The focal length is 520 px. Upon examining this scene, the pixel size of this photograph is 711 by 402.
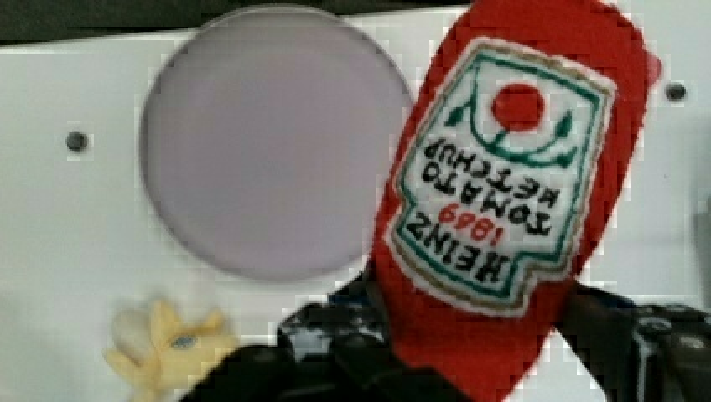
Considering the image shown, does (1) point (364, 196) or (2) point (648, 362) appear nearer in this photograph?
(2) point (648, 362)

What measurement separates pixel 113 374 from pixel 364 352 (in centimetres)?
45.2

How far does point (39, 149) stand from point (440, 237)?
0.431m

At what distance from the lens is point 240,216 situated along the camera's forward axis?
45.4 centimetres

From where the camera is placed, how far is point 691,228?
0.439 metres

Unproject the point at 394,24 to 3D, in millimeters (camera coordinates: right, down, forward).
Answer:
(27, -142, 427)

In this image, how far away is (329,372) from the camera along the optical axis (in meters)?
0.106

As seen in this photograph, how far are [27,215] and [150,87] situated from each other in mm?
162

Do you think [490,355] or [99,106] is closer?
[490,355]

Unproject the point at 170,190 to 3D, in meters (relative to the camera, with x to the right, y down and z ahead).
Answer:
(-0.165, -0.005, 0.446)

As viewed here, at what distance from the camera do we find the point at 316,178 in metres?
0.450

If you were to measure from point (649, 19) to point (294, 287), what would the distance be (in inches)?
14.64

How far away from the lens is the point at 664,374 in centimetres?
10.6

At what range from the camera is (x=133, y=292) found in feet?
1.516

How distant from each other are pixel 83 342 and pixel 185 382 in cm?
10.5

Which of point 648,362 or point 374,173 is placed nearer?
point 648,362

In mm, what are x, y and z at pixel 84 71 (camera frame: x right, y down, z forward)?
(-237, -107, 442)

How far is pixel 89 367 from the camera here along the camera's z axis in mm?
472

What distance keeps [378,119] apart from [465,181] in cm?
29.8

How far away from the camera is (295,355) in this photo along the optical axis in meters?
0.110

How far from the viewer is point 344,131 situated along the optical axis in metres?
0.443
